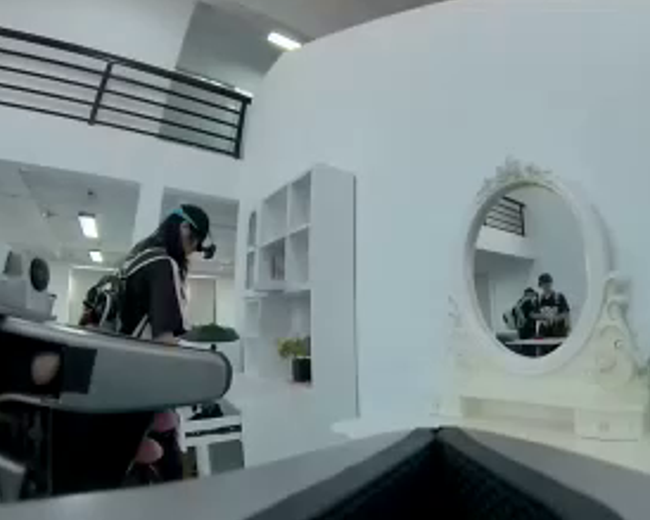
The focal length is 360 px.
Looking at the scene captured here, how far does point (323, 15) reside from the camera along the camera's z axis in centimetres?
451.4

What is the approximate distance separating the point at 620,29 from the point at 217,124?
399.7 centimetres

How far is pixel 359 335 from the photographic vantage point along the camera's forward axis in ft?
5.89

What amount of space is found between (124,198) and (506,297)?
12.626 feet

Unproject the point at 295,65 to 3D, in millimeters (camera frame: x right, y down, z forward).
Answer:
(-331, -1710, 3027)

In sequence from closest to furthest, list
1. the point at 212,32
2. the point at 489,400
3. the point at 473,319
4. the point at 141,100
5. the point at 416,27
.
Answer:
the point at 489,400 < the point at 473,319 < the point at 416,27 < the point at 141,100 < the point at 212,32

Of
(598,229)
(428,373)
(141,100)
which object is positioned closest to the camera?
(598,229)

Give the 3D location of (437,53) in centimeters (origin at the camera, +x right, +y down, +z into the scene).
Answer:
(48.9, -99.2, 149.8)

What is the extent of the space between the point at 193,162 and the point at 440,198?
10.011 ft

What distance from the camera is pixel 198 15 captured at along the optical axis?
4400 millimetres

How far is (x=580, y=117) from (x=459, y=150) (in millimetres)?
511

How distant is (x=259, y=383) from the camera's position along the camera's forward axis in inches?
82.41

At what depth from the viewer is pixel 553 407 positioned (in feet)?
2.60

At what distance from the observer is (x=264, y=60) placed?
15.379ft

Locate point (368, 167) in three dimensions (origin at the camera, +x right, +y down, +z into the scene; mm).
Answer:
(218, -487, 1852)

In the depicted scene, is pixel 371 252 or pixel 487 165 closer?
pixel 487 165

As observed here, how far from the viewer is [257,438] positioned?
168.1cm

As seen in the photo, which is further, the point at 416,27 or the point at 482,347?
the point at 416,27

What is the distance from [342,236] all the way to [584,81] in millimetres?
1321

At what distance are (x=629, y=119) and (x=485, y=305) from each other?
2.592ft

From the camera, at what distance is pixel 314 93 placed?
2578mm

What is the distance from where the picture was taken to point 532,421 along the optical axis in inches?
33.87
